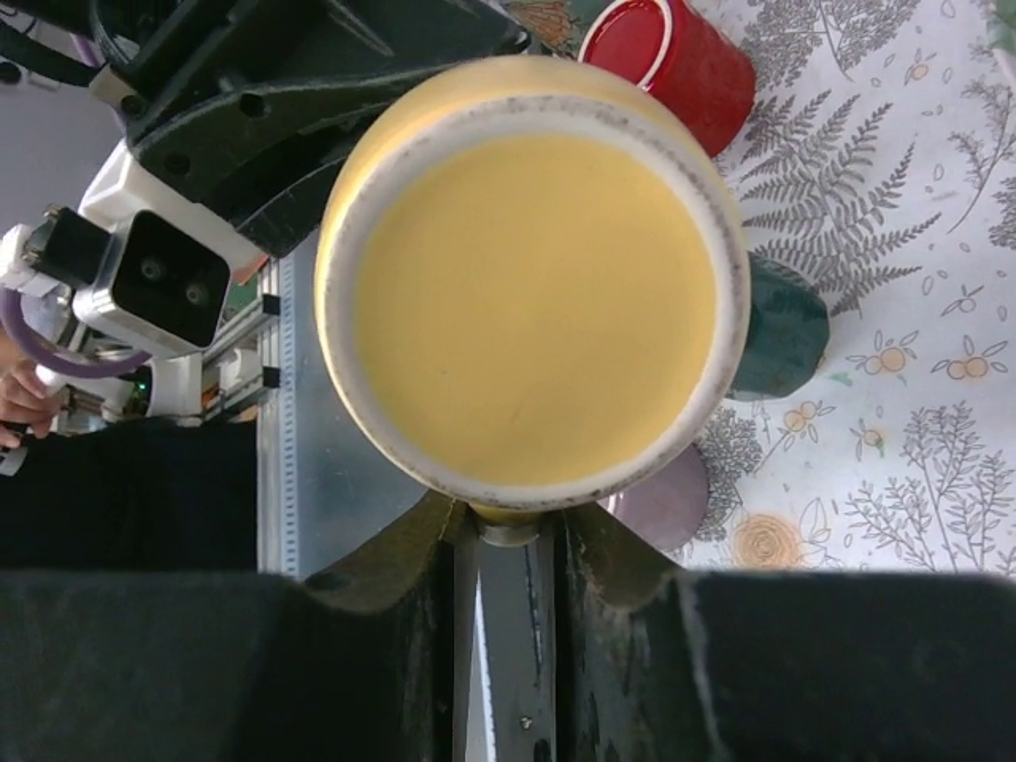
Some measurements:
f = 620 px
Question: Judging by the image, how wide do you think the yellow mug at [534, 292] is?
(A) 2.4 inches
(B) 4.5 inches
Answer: A

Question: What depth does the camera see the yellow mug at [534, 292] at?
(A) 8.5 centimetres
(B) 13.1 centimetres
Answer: A

